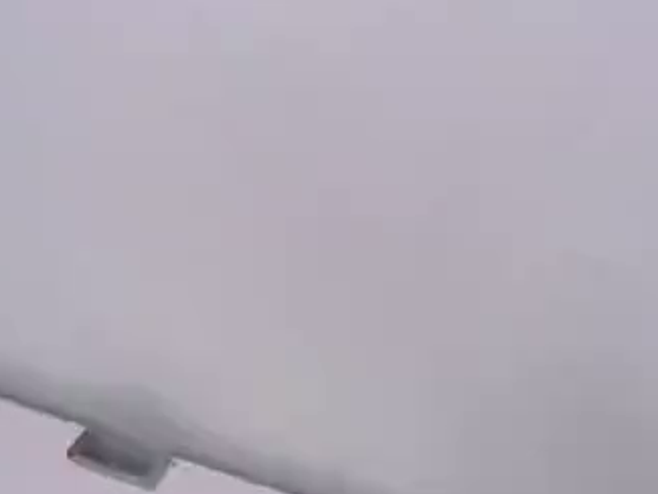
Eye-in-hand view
Taking depth into account, the spot at pixel 43,171 and the spot at pixel 367,221 are 211 millimetres apart.
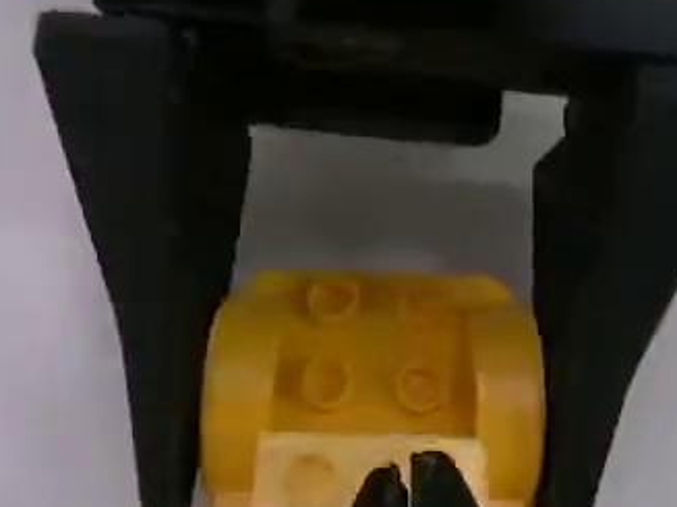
Taking depth into account, the spot at pixel 642,377 and the spot at pixel 286,255 are 80 millimetres apart.
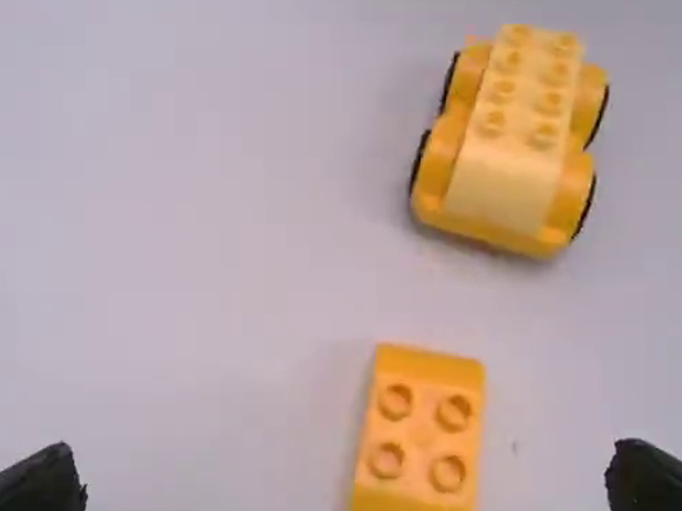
Taking depth into account, the spot at pixel 296,451 and the spot at pixel 570,406 are 87 millimetres apart.
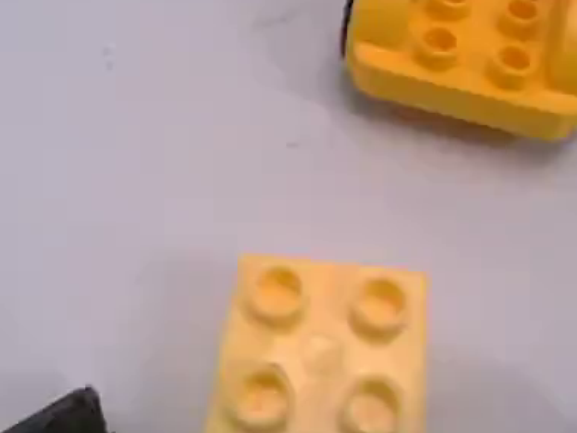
Taking depth into account, the spot at pixel 66,386 and the spot at pixel 562,168 are 114 millimetres apart.
